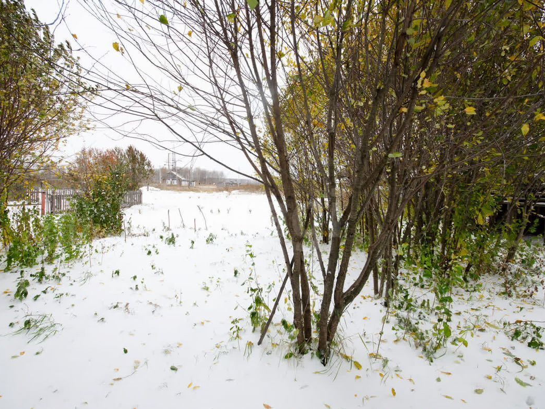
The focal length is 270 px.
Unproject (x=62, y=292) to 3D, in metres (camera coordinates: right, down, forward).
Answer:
(-2.48, 1.04, 3.20)

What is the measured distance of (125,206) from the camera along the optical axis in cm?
1391

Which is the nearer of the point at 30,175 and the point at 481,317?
the point at 481,317

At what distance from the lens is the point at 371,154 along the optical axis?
2.59m

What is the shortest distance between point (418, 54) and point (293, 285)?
6.01 feet

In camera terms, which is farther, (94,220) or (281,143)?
(94,220)

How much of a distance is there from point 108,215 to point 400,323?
22.1 ft

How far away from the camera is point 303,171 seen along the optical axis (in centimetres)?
332

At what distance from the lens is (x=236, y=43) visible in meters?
1.73

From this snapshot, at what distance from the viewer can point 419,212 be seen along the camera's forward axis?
403cm

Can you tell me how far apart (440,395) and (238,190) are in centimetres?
2763

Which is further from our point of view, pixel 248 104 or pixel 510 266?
pixel 510 266

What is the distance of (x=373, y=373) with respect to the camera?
2136 mm

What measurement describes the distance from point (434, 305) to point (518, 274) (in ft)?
5.80

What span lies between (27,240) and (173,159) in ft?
9.52

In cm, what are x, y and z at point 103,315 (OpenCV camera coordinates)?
(-175, 115, 281)

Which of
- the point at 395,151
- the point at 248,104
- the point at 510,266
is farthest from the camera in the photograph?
the point at 510,266

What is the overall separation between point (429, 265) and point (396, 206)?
5.74 ft

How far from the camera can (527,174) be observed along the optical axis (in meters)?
3.76

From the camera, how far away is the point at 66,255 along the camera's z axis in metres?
4.30

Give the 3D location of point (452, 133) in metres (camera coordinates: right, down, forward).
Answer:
(1.81, -0.71, 2.74)

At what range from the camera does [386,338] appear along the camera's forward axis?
261cm

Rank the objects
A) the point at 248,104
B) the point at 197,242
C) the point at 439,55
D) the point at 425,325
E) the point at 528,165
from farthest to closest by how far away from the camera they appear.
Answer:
1. the point at 197,242
2. the point at 528,165
3. the point at 425,325
4. the point at 248,104
5. the point at 439,55
